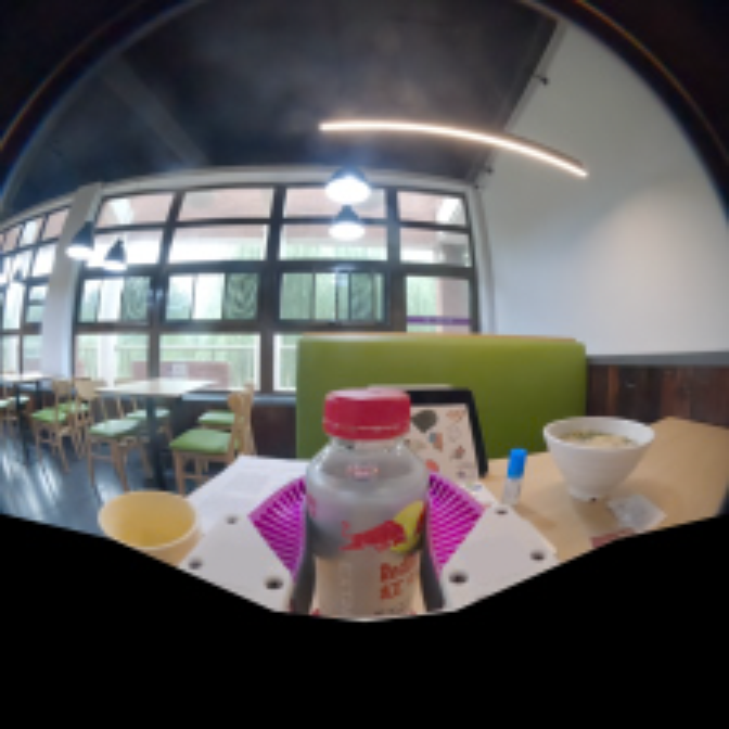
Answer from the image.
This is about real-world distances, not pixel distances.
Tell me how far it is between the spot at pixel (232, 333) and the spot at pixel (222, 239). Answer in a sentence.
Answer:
From the spot at pixel (232, 333) to the spot at pixel (222, 239) it is 1.09 meters.
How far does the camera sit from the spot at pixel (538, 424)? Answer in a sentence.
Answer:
The distance between the camera and the spot at pixel (538, 424) comes out to 1.02 meters.
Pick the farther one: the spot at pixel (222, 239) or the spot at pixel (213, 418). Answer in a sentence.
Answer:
Checking the spot at pixel (222, 239) against the spot at pixel (213, 418), the farther from the camera turns out to be the spot at pixel (222, 239).
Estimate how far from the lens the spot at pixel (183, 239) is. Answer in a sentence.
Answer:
In camera coordinates, the spot at pixel (183, 239) has a depth of 2.54 meters.
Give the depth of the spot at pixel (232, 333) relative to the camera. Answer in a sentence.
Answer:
Relative to the camera, the spot at pixel (232, 333) sits at a depth of 2.71 meters.
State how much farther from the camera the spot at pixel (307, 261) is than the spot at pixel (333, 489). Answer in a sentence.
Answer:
The camera's distance to the spot at pixel (307, 261) is greater than its distance to the spot at pixel (333, 489) by 2.72 meters.
